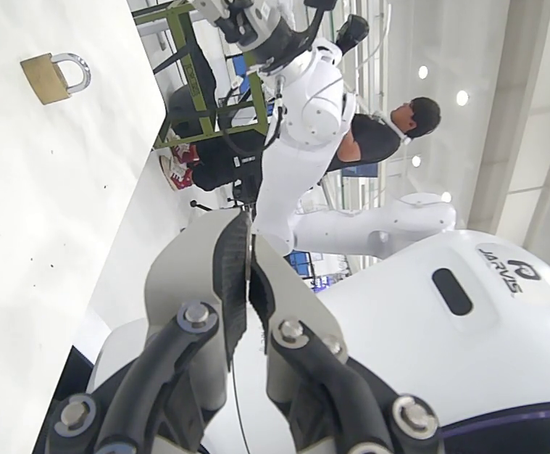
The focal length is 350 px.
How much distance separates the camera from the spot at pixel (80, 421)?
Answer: about 6.8 cm
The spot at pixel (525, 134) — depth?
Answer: about 362.8 cm
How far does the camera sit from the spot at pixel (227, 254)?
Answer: about 10.8 cm
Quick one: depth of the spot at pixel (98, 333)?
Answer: about 77.0 cm
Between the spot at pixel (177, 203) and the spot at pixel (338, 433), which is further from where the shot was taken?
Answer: the spot at pixel (177, 203)
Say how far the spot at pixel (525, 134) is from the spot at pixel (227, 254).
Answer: about 446.6 cm
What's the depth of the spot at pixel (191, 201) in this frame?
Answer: about 286.2 cm
